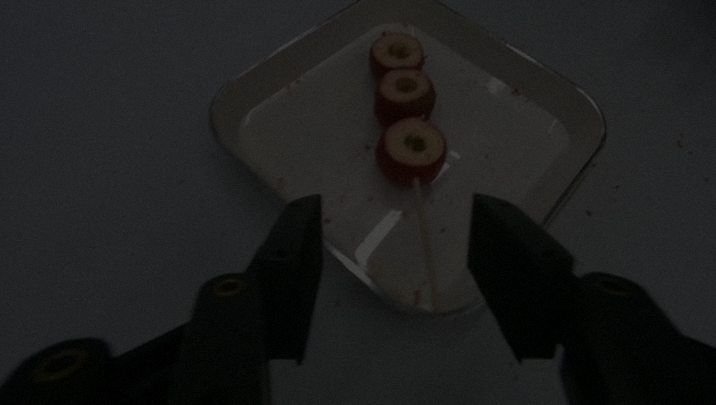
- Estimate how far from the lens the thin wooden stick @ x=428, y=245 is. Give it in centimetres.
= 15.8
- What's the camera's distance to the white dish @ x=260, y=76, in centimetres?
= 18.4
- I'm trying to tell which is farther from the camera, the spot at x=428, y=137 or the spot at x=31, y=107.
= spot at x=31, y=107
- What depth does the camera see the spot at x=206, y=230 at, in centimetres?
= 16.0
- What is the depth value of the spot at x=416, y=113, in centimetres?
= 17.5
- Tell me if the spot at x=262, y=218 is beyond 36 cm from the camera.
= nope
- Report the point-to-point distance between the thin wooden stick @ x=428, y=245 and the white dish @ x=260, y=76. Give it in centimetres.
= 11.7
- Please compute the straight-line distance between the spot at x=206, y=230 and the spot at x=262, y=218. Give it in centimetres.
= 2.4
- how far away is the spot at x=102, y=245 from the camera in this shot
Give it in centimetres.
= 15.4
